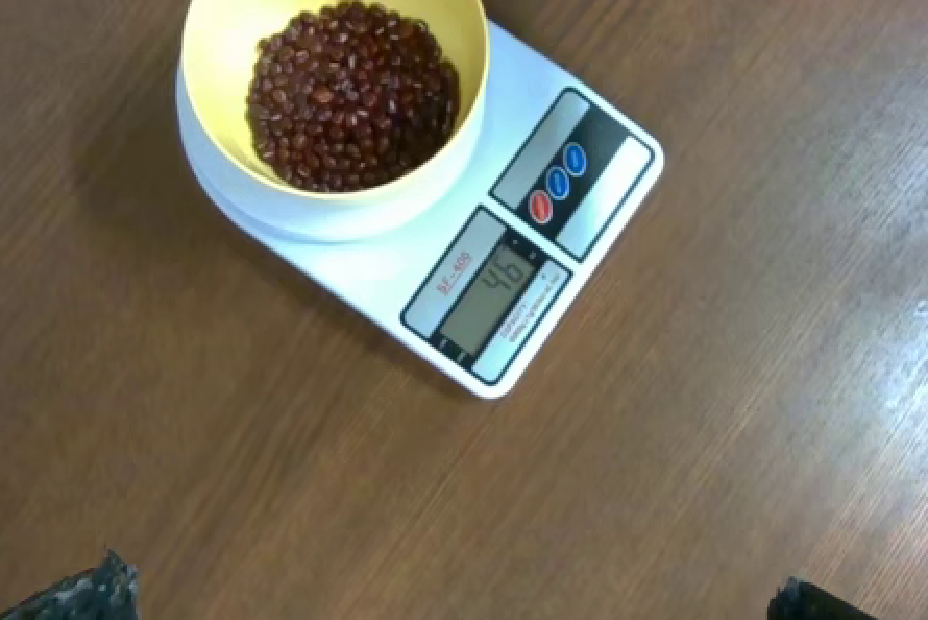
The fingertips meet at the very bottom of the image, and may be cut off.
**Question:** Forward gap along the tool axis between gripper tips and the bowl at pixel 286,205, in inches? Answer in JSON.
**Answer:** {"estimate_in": 8.0}

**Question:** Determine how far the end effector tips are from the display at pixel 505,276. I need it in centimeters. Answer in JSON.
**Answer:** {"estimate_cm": 23.9}

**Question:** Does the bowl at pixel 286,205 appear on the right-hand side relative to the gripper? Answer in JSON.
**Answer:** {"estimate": false}

